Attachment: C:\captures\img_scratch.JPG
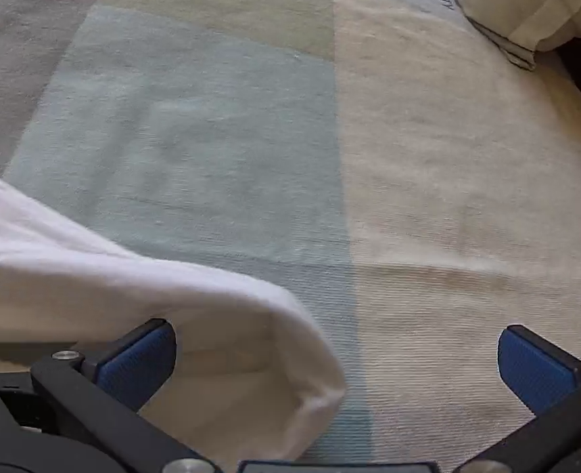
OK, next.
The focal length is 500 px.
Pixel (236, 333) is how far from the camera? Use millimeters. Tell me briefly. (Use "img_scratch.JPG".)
Pixel (236, 333) is at a depth of 153 millimeters.
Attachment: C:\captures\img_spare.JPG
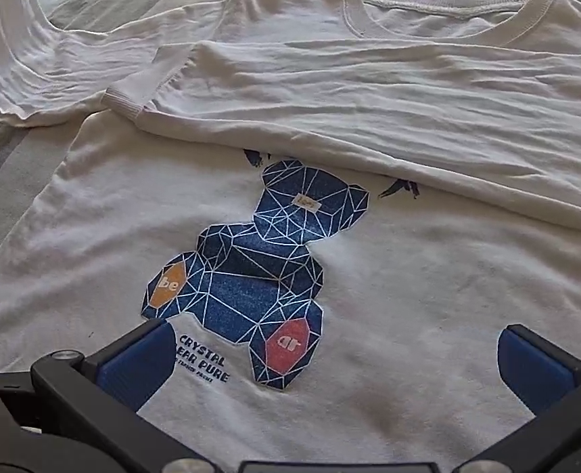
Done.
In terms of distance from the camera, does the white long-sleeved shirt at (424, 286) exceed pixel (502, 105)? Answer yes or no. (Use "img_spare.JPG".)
no
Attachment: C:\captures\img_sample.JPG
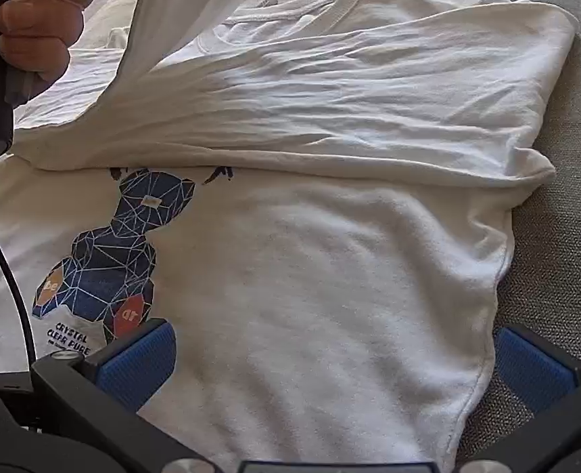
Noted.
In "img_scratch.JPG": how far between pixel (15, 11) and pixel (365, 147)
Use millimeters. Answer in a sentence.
In the real scene, pixel (15, 11) and pixel (365, 147) are separated by 243 millimeters, point to point.
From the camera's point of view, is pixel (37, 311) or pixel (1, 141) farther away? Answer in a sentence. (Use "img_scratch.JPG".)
Comparing pixel (37, 311) and pixel (1, 141), the more distant object is pixel (1, 141).
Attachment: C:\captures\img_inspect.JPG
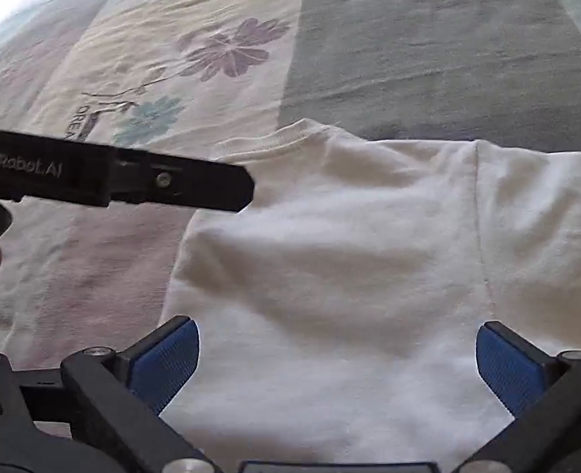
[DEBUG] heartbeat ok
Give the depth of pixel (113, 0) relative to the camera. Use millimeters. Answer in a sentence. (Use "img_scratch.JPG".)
From where the picture was taken, pixel (113, 0) is about 300 millimeters away.
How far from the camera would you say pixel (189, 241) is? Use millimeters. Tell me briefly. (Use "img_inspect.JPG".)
The photo places pixel (189, 241) at a depth of 276 millimeters.
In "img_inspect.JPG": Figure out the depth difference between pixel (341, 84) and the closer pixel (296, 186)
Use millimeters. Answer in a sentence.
The front-to-back separation from pixel (296, 186) back to pixel (341, 84) is 81 millimeters.
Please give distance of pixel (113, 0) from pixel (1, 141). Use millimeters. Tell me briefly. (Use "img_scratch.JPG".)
Pixel (113, 0) and pixel (1, 141) are 141 millimeters apart.
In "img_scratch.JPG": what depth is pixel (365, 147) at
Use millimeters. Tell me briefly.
From the lens, pixel (365, 147) is about 296 millimeters away.
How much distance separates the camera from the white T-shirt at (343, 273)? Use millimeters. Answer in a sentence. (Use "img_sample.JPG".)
The distance between the lens and the white T-shirt at (343, 273) is 221 millimeters.
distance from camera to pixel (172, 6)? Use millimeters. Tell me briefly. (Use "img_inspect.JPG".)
The photo places pixel (172, 6) at a depth of 578 millimeters.
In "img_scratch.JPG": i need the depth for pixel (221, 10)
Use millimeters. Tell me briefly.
The camera sees pixel (221, 10) at a depth of 329 millimeters.
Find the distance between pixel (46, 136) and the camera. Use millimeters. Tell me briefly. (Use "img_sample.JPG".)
Along the camera's viewing axis, pixel (46, 136) is 374 millimeters out.
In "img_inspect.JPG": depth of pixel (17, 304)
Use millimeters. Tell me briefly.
From the lens, pixel (17, 304) is about 340 millimeters away.
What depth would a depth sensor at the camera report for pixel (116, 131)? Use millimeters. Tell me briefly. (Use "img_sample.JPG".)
The camera sees pixel (116, 131) at a depth of 353 millimeters.
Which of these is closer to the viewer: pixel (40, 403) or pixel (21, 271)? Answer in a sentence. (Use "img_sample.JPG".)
Looking at pixel (40, 403) and pixel (21, 271), the camera sits closer to pixel (40, 403).
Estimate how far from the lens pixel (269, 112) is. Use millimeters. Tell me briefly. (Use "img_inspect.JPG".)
The camera sees pixel (269, 112) at a depth of 373 millimeters.
